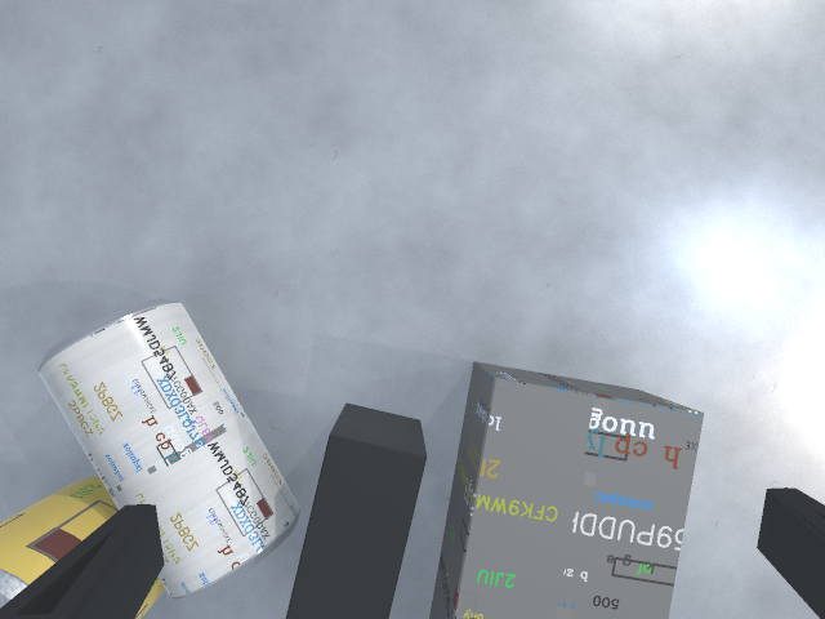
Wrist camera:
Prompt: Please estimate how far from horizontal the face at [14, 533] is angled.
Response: 90°.

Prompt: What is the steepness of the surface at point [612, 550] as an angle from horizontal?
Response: 0°.

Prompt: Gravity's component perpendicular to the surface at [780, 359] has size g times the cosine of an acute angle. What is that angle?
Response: 0°.

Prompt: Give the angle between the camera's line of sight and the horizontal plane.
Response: 89°.

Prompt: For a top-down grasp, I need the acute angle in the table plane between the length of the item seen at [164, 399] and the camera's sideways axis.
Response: 60°.

